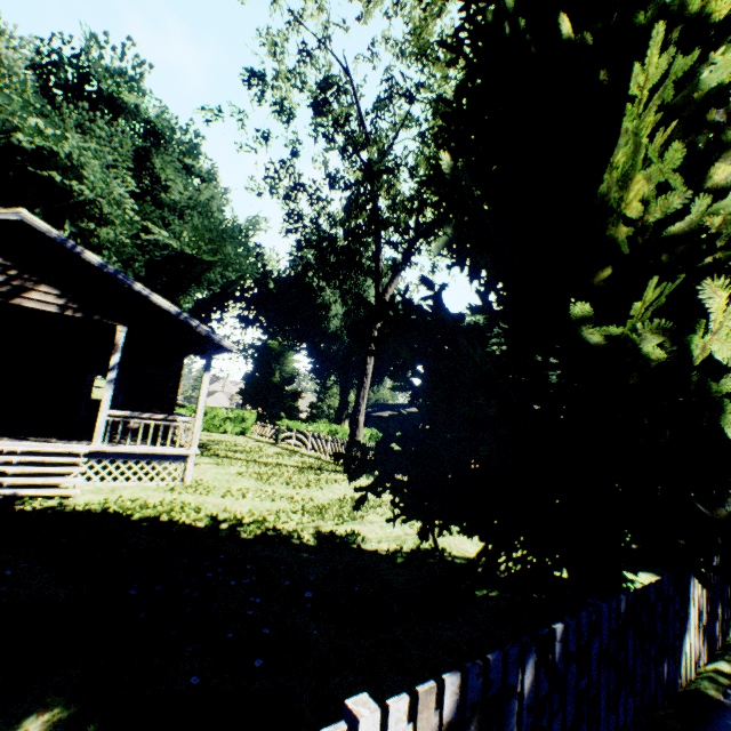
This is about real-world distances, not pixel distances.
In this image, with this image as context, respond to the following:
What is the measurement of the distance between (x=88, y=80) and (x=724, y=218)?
1413 inches

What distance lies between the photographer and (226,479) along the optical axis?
12969 mm

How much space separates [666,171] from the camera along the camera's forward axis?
253 centimetres

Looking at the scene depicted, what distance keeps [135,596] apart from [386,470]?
13.2ft

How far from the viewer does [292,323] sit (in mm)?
43688

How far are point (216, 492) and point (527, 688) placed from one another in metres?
10.2

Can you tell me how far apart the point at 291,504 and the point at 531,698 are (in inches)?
351

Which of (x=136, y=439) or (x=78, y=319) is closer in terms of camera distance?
(x=78, y=319)

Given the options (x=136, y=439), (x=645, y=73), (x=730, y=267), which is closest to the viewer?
(x=645, y=73)

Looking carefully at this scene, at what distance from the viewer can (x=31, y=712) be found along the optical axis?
2924 millimetres

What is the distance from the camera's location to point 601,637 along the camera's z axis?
301 centimetres

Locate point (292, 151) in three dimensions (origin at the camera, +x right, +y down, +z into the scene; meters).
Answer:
(-2.98, -8.78, 14.99)

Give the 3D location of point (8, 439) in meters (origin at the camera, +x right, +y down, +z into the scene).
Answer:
(-9.77, 2.02, 10.00)

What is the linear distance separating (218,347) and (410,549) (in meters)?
8.94

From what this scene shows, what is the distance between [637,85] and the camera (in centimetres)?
266

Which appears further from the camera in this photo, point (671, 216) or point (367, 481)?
point (367, 481)

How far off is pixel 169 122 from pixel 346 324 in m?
23.5

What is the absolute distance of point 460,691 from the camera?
12.2 feet

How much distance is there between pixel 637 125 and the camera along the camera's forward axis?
8.72ft

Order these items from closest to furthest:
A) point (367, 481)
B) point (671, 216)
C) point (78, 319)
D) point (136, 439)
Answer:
point (671, 216), point (78, 319), point (136, 439), point (367, 481)

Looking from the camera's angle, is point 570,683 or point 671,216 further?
point 671,216

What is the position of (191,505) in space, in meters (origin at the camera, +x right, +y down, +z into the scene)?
(-4.39, 3.53, 9.21)

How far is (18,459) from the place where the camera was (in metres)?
8.66
